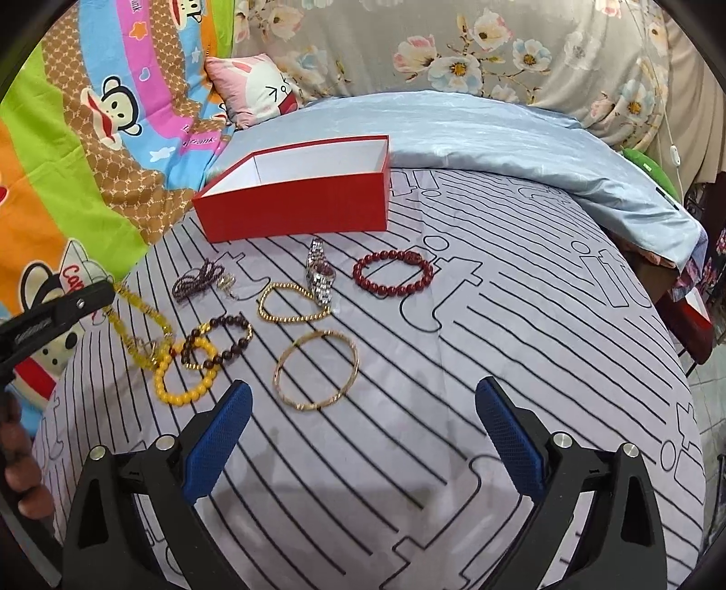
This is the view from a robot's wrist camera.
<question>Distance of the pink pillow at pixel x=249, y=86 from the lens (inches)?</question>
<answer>The camera is 27.9 inches from the pink pillow at pixel x=249, y=86.</answer>
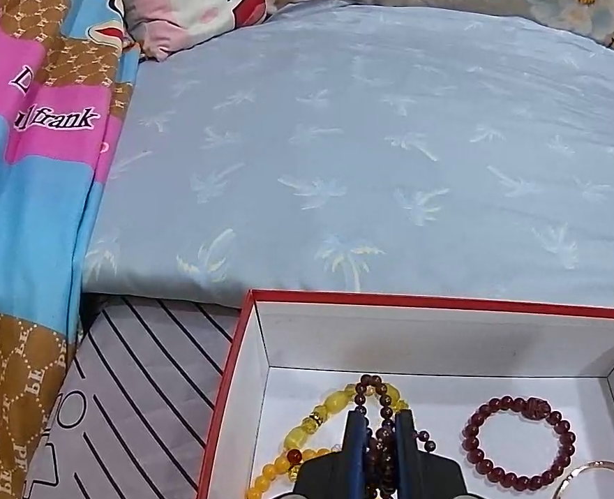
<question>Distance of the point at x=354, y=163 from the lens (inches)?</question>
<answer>The camera is 13.6 inches from the point at x=354, y=163.</answer>
